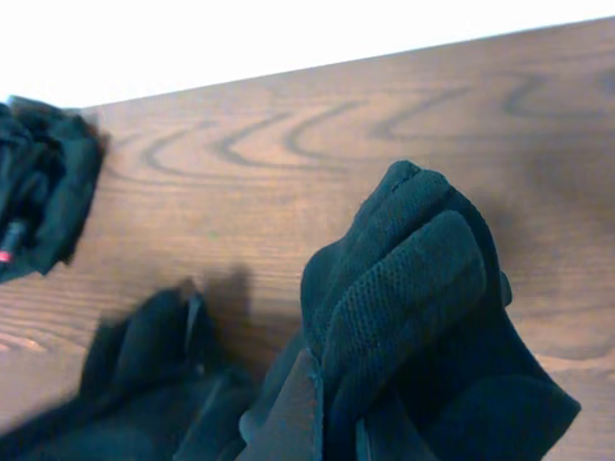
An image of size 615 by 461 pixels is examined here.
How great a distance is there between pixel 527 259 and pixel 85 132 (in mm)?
583

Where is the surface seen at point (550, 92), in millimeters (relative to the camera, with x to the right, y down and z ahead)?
(241, -137, 389)

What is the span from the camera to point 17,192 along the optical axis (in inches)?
20.57

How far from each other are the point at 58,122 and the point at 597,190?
65.5 centimetres

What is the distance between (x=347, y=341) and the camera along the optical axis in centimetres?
8.5

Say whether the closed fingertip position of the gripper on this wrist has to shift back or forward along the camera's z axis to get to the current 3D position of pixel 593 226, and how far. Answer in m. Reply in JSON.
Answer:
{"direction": "forward", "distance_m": 0.246}

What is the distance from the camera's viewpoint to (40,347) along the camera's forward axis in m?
0.527

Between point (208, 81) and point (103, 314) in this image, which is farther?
point (208, 81)

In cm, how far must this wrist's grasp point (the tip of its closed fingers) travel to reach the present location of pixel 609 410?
32.1

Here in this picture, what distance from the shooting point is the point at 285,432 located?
0.208 ft

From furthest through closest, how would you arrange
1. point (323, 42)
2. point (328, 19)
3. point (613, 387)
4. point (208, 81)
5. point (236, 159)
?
point (208, 81)
point (236, 159)
point (323, 42)
point (328, 19)
point (613, 387)

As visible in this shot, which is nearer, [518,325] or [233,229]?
[518,325]

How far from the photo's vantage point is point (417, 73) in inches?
17.79

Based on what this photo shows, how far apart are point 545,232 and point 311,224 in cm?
22.5

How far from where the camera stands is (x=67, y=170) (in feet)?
1.841

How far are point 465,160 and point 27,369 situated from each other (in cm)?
55.8

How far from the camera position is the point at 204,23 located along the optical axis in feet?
1.521

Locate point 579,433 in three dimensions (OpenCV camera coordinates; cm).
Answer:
(21.0, 15.7, 30.2)

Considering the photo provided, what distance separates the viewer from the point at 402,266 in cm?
9.1

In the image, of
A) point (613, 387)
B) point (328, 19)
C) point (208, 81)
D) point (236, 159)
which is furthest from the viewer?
point (208, 81)

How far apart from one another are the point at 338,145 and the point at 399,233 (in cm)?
37.3

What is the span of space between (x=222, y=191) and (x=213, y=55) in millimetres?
166

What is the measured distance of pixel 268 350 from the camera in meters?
0.418

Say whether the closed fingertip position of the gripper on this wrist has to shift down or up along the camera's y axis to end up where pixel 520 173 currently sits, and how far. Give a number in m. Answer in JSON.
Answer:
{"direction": "up", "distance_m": 0.089}

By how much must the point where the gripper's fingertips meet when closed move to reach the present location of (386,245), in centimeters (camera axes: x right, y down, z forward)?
(1.1, -3.1, 0.5)

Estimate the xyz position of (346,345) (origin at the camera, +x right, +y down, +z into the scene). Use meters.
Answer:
(0.008, 0.023, 0.085)
